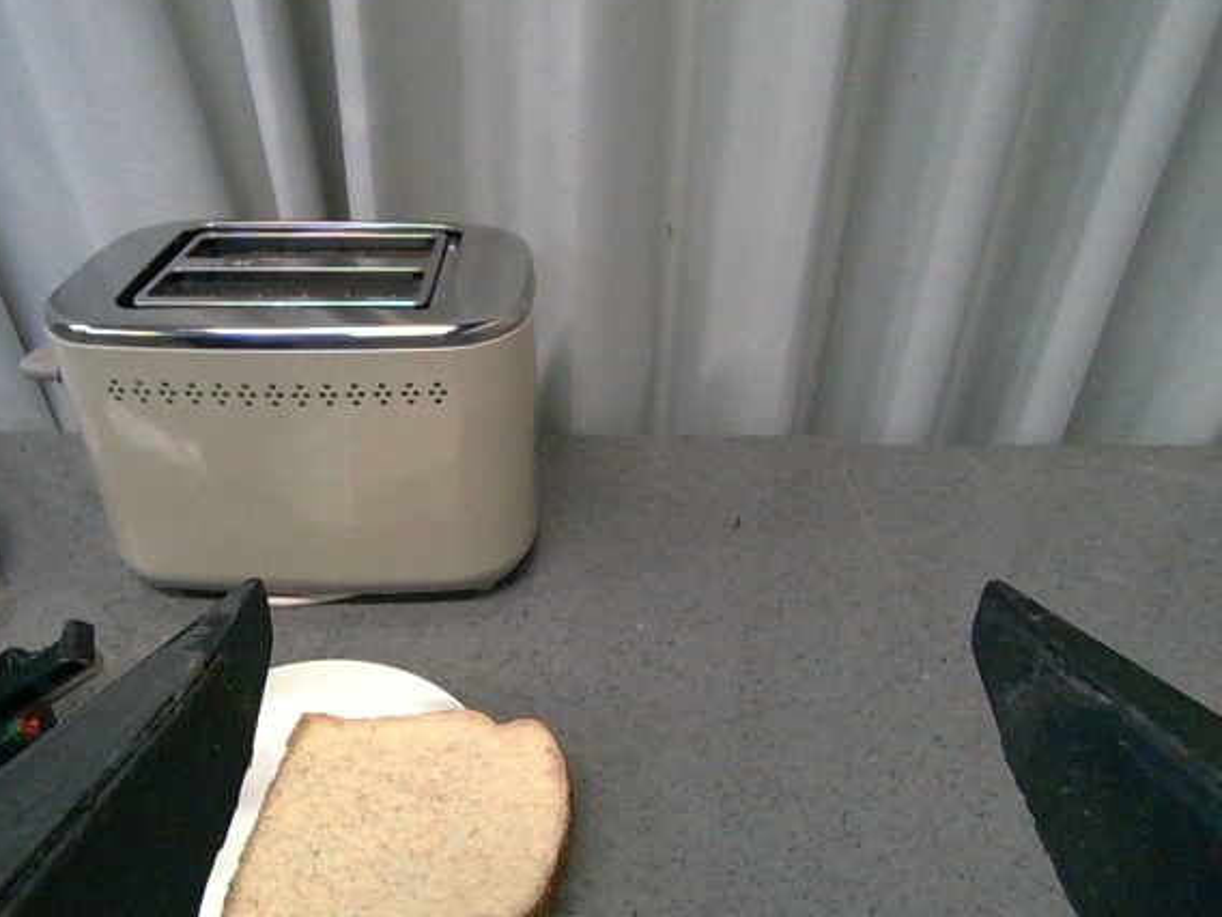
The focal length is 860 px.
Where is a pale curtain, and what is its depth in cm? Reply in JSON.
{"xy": [749, 143], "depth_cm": 57.0}
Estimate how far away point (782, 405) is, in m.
0.657
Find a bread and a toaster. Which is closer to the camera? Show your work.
Bread: pixel (409, 814), depth ≈ 36.1 cm
Toaster: pixel (308, 433), depth ≈ 43.3 cm
Depths: 36.1 < 43.3
Closer: bread
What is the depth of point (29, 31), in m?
0.521
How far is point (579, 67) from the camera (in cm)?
53.0
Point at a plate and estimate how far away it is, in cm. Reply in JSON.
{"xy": [302, 696], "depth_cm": 43.5}
